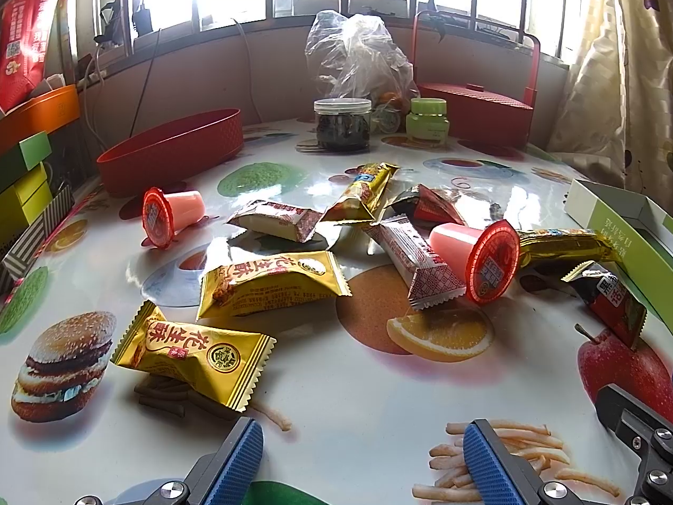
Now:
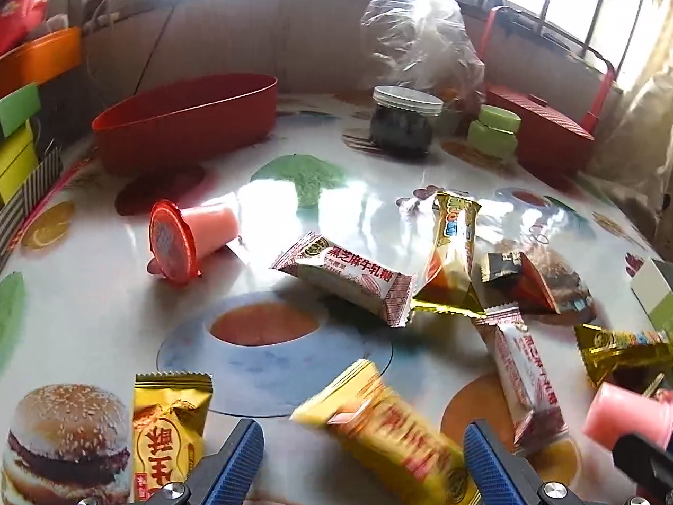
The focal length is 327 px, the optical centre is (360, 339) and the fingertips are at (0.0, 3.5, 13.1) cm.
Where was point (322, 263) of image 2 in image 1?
[256, 211]
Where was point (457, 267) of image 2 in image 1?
[352, 196]
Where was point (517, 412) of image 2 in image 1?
[408, 277]
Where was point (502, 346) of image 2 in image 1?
[385, 236]
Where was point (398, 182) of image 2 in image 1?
[337, 168]
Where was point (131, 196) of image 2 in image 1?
[131, 208]
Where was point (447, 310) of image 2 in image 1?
[342, 222]
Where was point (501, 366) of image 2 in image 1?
[390, 251]
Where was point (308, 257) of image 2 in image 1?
[247, 210]
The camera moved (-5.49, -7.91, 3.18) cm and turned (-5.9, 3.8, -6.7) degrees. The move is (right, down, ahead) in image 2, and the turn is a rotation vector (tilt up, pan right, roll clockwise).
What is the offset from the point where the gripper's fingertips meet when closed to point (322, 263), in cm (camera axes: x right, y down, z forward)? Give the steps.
Match in image 1: (256, 211)
Lens distortion: too large to triangulate
Depth by eye ~ 15.6 cm
Right of the camera = (x - centre x) * depth / focal length = (322 - 360) * 15.6 / 327 = -1.8 cm
Down from the camera = (y - centre y) * depth / focal length = (263 - 339) * 15.6 / 327 = -3.6 cm
From the fingertips = (right, down, depth) - fingertips = (-1.8, -3.6, 15.6) - (0.0, 3.5, 13.1) = (-1.8, -7.1, 2.5) cm
Between the fingers? no
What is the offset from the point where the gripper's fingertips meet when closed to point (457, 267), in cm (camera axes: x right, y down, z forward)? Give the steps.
Match in image 1: (352, 196)
Lens distortion: too large to triangulate
Depth by eye ~ 15.8 cm
Right of the camera ~ 5.0 cm
Down from the camera ~ -3.7 cm
From the fingertips = (right, down, depth) - fingertips = (5.0, -3.7, 15.8) - (0.0, 3.5, 13.1) = (5.0, -7.2, 2.7) cm
Between the fingers? no
